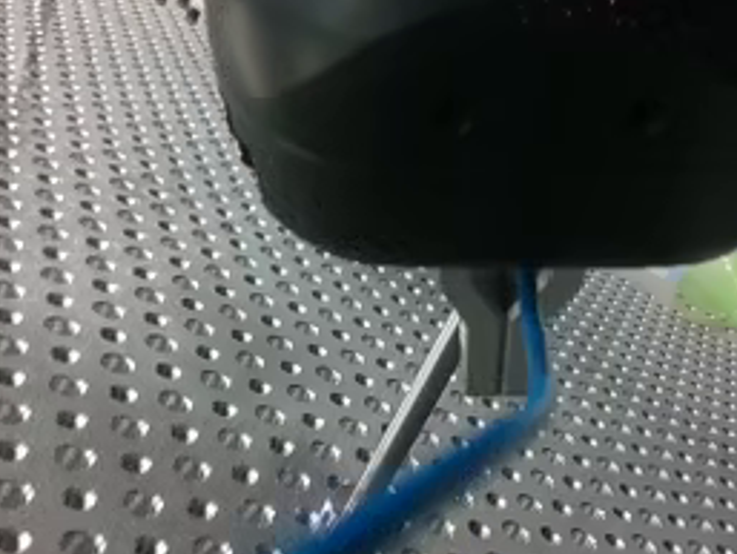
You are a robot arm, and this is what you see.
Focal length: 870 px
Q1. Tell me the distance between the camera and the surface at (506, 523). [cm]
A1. 26.2 cm

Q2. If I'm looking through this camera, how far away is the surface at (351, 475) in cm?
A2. 24.9 cm

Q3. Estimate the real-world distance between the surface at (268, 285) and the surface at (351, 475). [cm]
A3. 10.7 cm

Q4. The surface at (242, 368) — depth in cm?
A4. 27.6 cm

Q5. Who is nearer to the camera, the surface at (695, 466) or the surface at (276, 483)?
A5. The surface at (276, 483)

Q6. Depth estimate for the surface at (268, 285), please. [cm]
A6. 33.6 cm

